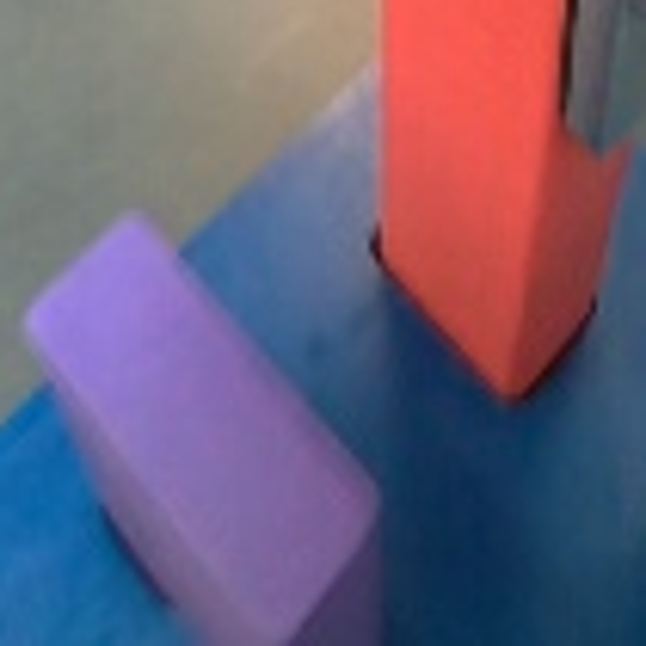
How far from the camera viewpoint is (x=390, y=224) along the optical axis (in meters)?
0.19

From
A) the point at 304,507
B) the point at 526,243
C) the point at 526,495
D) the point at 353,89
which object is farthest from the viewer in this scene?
the point at 353,89

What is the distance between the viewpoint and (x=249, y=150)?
0.921 feet

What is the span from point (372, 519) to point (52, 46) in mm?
211

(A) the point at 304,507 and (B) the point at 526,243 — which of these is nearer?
(A) the point at 304,507

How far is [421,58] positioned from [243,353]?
0.05 meters

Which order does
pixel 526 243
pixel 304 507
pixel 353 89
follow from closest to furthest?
pixel 304 507
pixel 526 243
pixel 353 89

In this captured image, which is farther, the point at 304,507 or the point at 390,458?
the point at 390,458

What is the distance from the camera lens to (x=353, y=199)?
207 mm

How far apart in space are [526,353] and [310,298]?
0.05 metres

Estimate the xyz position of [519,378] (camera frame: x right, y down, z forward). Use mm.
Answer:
(38, 8, 183)

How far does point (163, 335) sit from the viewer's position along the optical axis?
0.460 feet

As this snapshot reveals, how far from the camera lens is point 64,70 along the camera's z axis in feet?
0.97

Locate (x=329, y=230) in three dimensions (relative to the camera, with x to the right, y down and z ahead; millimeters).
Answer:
(2, -15, 204)

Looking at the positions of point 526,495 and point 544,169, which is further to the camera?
point 526,495

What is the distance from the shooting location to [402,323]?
195 millimetres

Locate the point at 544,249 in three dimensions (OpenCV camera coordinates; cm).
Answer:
(3.7, -0.9, 15.8)

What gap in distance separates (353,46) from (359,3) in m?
0.01

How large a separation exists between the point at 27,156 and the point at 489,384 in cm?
15.8

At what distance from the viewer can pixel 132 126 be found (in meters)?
0.29

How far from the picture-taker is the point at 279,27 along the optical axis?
11.76 inches

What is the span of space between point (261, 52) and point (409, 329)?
0.12 metres

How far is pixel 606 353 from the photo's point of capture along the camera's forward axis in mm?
192
